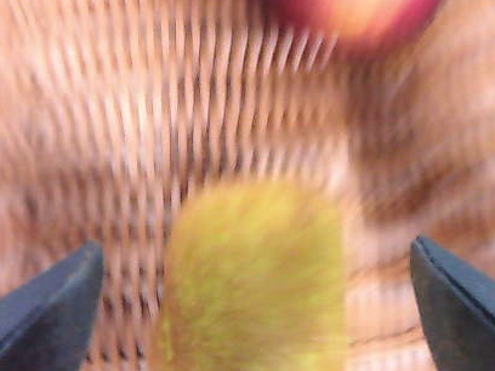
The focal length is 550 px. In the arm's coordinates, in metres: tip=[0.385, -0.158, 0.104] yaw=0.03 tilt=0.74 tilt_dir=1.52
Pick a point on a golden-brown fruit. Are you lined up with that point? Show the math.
Golden-brown fruit: pixel (252, 297)
Spot straight below the gripper: (258, 263)
Error right in the picture ≈ -0.001 m
Error up in the picture ≈ -0.008 m
Picture right, in the arm's axes = (cos(yaw), sin(yaw)) = (cos(0.03), sin(0.03)) = (1.000, 0.030)
Picture up, in the arm's axes = (-sin(yaw), cos(yaw)) = (-0.030, 1.000)
Move = error right × picture right + error up × picture up = -0.001 × (1.000, 0.030) + (-0.008) × (-0.030, 1.000) = (-0.001, -0.008) m
New position = tip + move = (0.385, -0.158) + (-0.001, -0.008) = (0.384, -0.166) m
Distance to move = √((-0.001)² + (-0.008)²) = 0.008 m
Lined up (within 0.02 m)? 0.008 < 0.02, so yes
